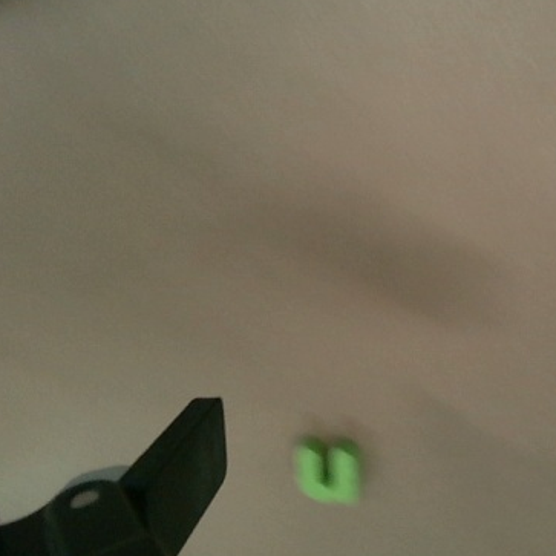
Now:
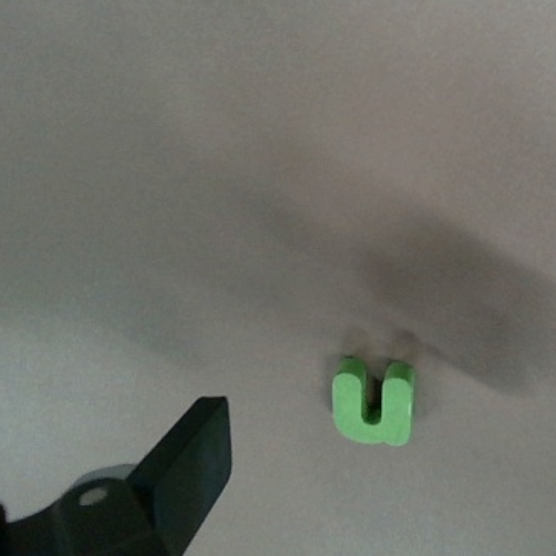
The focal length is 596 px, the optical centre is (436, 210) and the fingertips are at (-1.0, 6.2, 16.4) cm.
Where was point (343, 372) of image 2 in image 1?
[302, 446]
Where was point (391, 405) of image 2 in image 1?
[342, 472]
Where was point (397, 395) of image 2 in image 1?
[343, 464]
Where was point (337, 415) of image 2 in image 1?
[299, 478]
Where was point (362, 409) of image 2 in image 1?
[319, 476]
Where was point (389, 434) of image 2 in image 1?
[342, 495]
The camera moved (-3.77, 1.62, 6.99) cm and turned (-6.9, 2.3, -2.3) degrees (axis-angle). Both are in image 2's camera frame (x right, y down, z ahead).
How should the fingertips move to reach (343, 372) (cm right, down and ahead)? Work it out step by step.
Match in image 1: (302, 446)
Lens distortion: small
Without the rotation = (302, 446) rotated by (6.9, -2.3, 2.3) degrees = (275, 362)
Parallax in x = 275 - 343 = -68 px
Pixels from centre = 275 - 436 = -161 px
Depth = (focal length * move right - pixels from centre * move ahead) / parallax = (596 * (-3.77) - (-161) * 6.99) / (-68) = (-2246.92 - (-1125.39)) / (-68) = -1121.53 / (-68) = 16.5 cm
Right of the camera = (x - centre x) * depth / focal length = (343 - 436) * 16.5 / 596 = -2.6 cm
Down from the camera = (y - centre y) * depth / focal length = (372 - 210) * 16.5 / 596 = 4.5 cm
From the fingertips = (right, down, depth) - fingertips = (-2.6, 4.5, 16.5) - (-1.0, 6.2, 16.4) = (-1.6, -1.7, 0.1) cm
Is that point where the fingertips would close? maybe
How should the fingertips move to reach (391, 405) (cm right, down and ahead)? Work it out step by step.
Match in image 1: (342, 472)
Lens distortion: small
Without the rotation = (342, 472) rotated by (6.9, -2.3, 2.3) degrees = (313, 388)
Parallax in x = 313 - 391 = -78 px
Pixels from centre = 313 - 436 = -123 px
Depth = (focal length * move right - pixels from centre * move ahead) / parallax = (596 * (-3.77) - (-123) * 6.99) / (-78) = (-2246.92 - (-859.77)) / (-78) = -1387.15 / (-78) = 17.8 cm
Right of the camera = (x - centre x) * depth / focal length = (391 - 436) * 17.8 / 596 = -1.3 cm
Down from the camera = (y - centre y) * depth / focal length = (405 - 210) * 17.8 / 596 = 5.8 cm
From the fingertips = (right, down, depth) - fingertips = (-1.3, 5.8, 17.8) - (-1.0, 6.2, 16.4) = (-0.3, -0.4, 1.4) cm
Is that point where the fingertips would close? maybe
